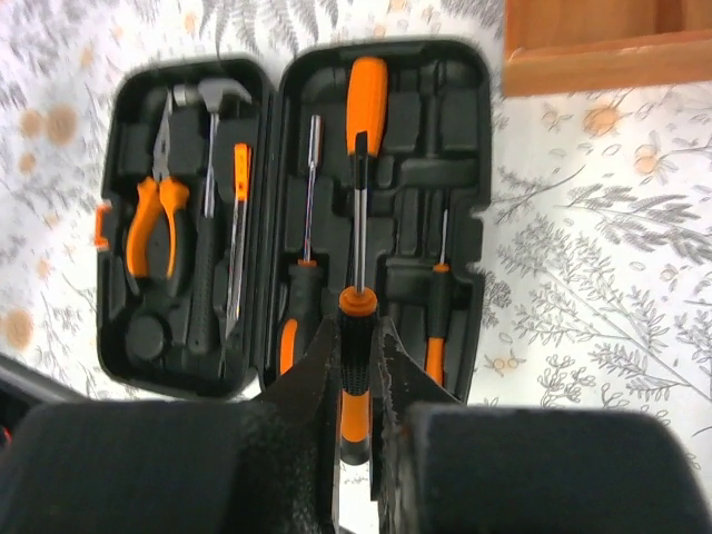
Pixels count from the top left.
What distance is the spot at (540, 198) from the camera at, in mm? In camera coordinates, the spot at (540, 198) has a depth of 279 millimeters.
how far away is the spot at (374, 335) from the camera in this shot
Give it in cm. Looking through the camera, the spot at (374, 335) is about 13.5 centimeters away.
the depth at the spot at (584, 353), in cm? The spot at (584, 353) appears at a camera distance of 27.0 centimeters.
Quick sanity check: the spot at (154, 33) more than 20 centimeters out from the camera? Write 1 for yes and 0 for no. 1
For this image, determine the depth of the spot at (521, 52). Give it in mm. The range from the camera to the spot at (521, 52) is 238 millimeters.
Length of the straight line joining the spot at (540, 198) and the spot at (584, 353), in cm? The estimated distance from the spot at (584, 353) to the spot at (540, 198) is 10.1 centimeters.
